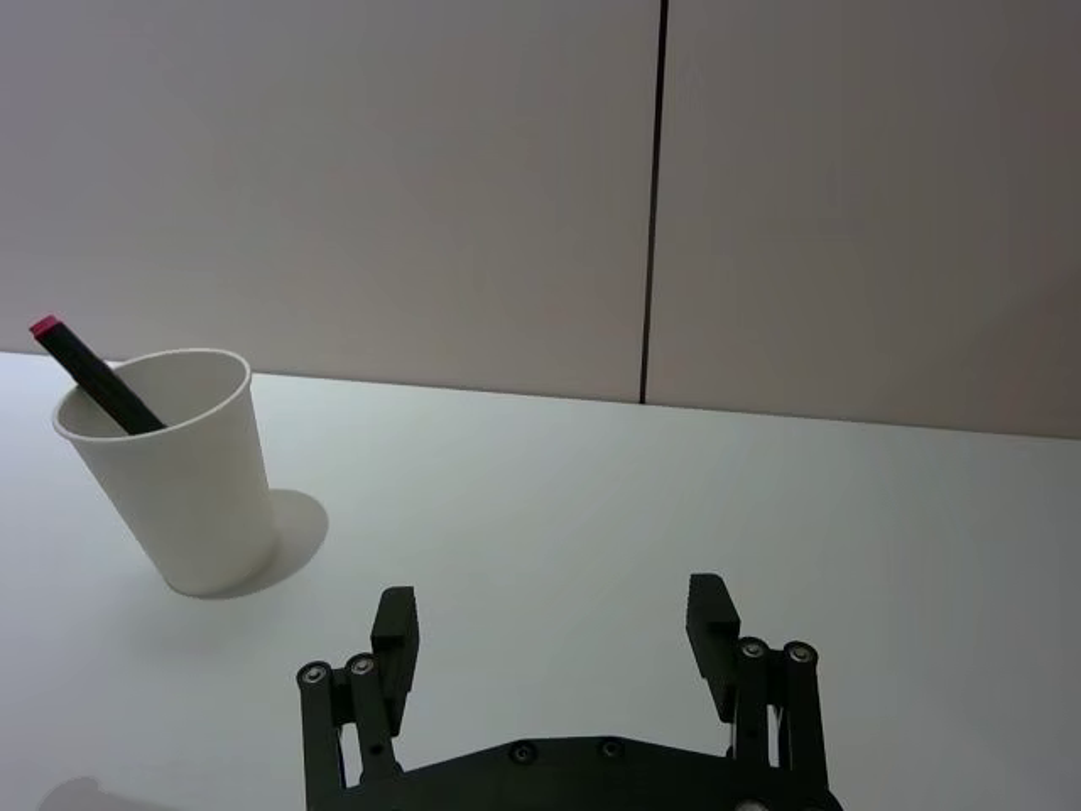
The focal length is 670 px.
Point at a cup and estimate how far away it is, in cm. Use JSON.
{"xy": [171, 472], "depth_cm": 30.7}
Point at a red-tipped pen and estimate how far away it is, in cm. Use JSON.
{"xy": [93, 381], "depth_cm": 32.5}
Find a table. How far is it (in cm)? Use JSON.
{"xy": [676, 507], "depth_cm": 41.5}
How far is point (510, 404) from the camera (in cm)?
51.5
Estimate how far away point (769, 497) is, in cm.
42.1
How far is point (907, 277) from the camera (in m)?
0.422
